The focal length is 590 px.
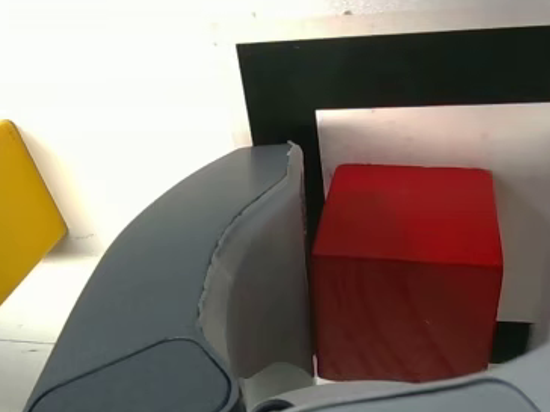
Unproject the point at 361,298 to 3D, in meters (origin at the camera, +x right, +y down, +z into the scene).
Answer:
(0.018, 0.019, 0.124)

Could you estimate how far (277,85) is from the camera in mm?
149

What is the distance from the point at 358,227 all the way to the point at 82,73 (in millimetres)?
86

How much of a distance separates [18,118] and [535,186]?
5.67 inches

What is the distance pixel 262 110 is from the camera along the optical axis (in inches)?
6.04

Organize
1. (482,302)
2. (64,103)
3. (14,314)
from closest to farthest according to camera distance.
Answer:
(482,302), (64,103), (14,314)

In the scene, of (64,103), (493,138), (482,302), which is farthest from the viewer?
(64,103)

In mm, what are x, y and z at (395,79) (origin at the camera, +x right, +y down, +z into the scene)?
(29, -31, 141)

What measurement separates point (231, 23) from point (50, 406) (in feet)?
0.33

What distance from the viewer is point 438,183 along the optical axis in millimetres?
144

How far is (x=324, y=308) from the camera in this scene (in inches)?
5.01

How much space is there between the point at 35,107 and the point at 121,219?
0.04 metres

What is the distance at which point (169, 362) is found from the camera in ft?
0.24

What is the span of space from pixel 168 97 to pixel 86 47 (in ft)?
0.08

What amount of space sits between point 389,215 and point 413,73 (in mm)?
35

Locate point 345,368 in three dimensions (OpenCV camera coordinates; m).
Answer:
(0.016, 0.037, 0.133)

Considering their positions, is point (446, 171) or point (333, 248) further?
point (446, 171)

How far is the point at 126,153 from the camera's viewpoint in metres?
0.17

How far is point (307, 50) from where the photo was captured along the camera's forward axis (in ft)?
0.47

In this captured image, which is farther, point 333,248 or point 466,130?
point 466,130

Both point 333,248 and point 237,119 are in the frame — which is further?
point 237,119

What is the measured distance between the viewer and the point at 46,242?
18.2 cm

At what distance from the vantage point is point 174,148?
0.17 m
